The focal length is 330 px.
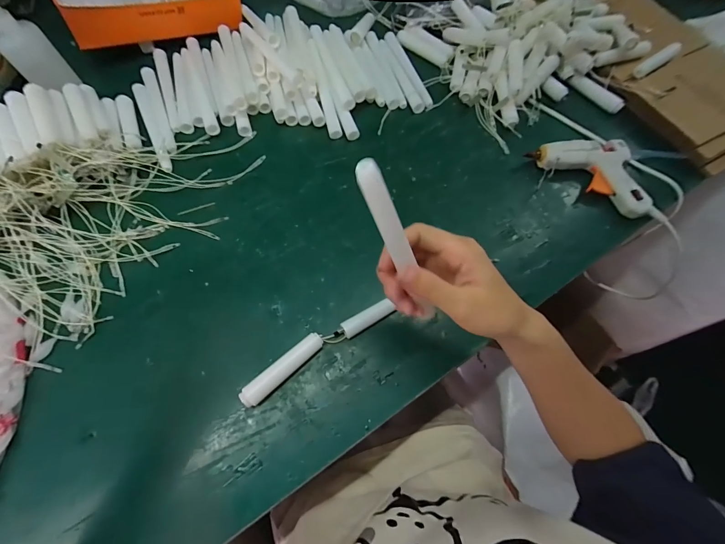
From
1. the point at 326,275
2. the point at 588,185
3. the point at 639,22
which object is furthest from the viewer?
the point at 639,22

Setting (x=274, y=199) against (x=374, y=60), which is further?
(x=374, y=60)

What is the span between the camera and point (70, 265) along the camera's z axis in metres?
0.360

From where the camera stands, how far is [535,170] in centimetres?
42.3

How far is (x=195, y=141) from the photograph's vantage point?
1.414ft

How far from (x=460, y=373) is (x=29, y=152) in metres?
0.936

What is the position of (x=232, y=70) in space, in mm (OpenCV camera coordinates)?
(-178, -275, 456)

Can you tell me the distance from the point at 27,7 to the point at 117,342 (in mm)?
565

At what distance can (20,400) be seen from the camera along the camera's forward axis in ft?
1.027

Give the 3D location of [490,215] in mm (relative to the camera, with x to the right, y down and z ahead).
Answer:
(156, -69, 407)

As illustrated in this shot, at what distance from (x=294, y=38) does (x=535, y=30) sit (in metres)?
0.337

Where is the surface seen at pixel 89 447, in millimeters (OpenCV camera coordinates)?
(-248, 160, 304)

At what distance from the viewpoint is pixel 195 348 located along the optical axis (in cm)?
33.9

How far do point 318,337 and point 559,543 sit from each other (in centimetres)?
24.1

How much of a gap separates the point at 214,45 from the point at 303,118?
0.180 meters

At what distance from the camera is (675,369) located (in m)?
0.816

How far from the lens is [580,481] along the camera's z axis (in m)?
0.297

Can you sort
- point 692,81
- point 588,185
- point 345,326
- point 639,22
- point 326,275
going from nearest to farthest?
point 345,326, point 326,275, point 588,185, point 692,81, point 639,22

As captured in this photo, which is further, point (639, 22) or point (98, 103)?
point (639, 22)

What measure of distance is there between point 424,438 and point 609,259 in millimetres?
632

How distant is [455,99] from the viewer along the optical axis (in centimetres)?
46.7

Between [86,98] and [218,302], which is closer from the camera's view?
[218,302]

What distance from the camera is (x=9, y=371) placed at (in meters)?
0.314
